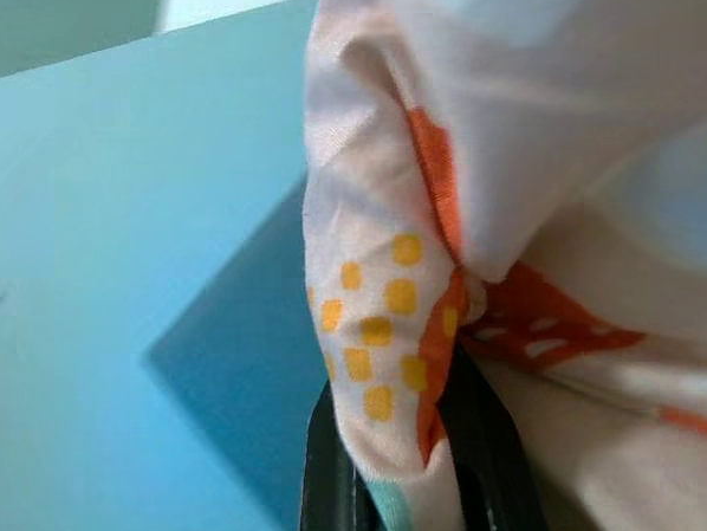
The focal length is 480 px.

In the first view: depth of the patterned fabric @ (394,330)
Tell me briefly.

The depth is 6.4 centimetres.

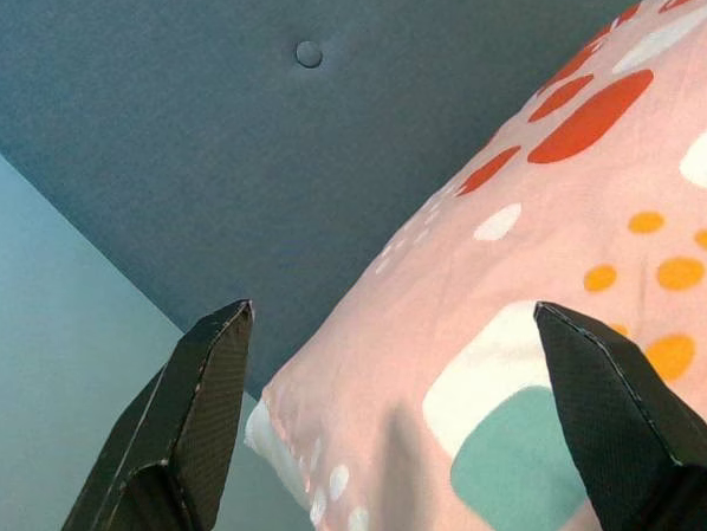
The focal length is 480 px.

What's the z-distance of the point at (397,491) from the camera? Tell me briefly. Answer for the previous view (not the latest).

6.0 centimetres or so.

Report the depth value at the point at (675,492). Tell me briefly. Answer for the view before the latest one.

That's 7.5 centimetres.

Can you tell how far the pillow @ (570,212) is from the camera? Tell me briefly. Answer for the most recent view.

About 19.6 centimetres from the camera.

